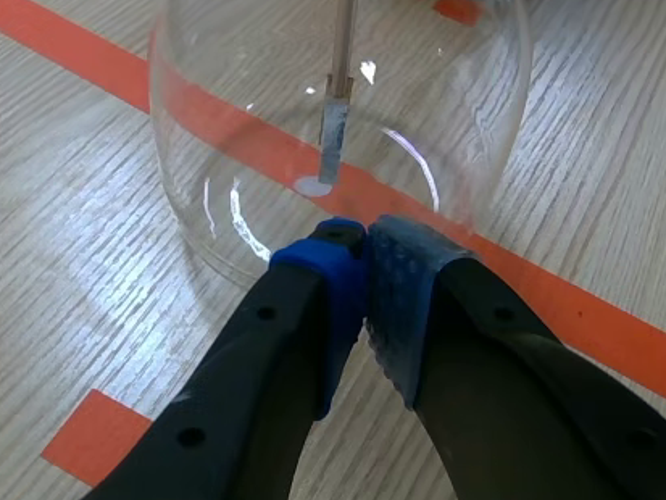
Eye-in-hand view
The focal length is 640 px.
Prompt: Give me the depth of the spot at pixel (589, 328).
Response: 184 millimetres.

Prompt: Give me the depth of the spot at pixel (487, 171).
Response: 212 millimetres.

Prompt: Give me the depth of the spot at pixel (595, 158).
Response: 219 millimetres.

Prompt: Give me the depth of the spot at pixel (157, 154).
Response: 204 millimetres.

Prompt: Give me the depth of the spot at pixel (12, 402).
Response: 159 millimetres.

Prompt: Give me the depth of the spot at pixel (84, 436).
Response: 156 millimetres.

